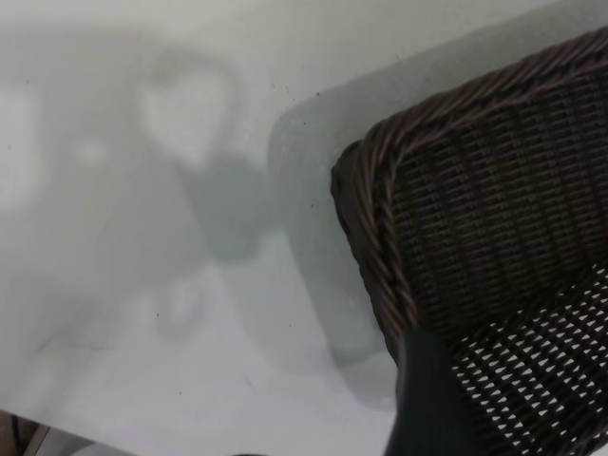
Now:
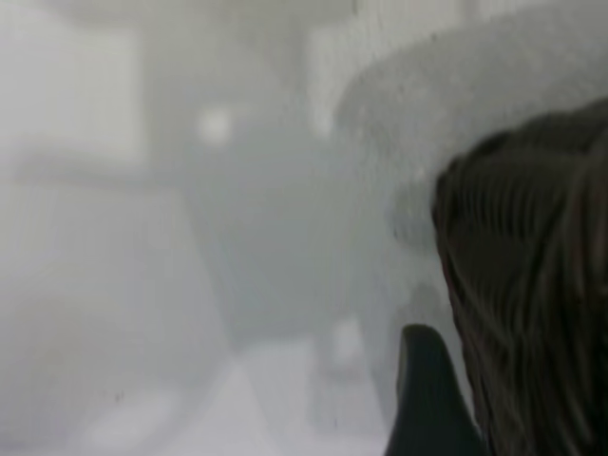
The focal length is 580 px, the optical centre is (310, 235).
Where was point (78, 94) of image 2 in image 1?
[125, 142]
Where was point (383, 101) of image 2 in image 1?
[295, 131]
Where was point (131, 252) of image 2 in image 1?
[160, 229]
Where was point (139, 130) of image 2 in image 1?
[160, 159]
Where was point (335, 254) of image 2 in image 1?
[278, 221]
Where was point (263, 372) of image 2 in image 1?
[243, 297]
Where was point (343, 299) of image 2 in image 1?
[286, 249]
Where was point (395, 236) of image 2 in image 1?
[312, 208]
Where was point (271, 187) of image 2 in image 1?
[236, 185]
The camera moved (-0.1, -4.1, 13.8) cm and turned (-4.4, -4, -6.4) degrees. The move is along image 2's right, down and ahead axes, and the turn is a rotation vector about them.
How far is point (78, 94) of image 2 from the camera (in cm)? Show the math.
Same point in image 1: (125, 142)
Lens distortion: small
Corrected for the turn = (125, 142) rotated by (4.4, 4, 6.4) degrees = (180, 80)
Shift in x = 180 − 78 = 102 px
Pixels from centre = 180 − 310 = -130 px
Depth = (focal length × move right − pixels from centre × move ahead) / shift = (580 × (-0.1) − (-130) × 13.8) / 102 = (-58 − (-1794)) / 102 = 1736 / 102 = 17.0 cm
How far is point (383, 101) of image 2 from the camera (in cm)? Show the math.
Same point in image 1: (295, 131)
Lens distortion: small
Corrected for the turn = (295, 131) rotated by (4.4, 4, 6.4) degrees = (350, 85)
Shift in x = 350 − 383 = -33 px
Pixels from centre = 350 − 310 = 40 px
Depth = (focal length × move right − pixels from centre × move ahead) / shift = (580 × (-0.1) − 40 × 13.8) / (-33) = (-58 − 552) / (-33) = -610 / (-33) = 18.5 cm
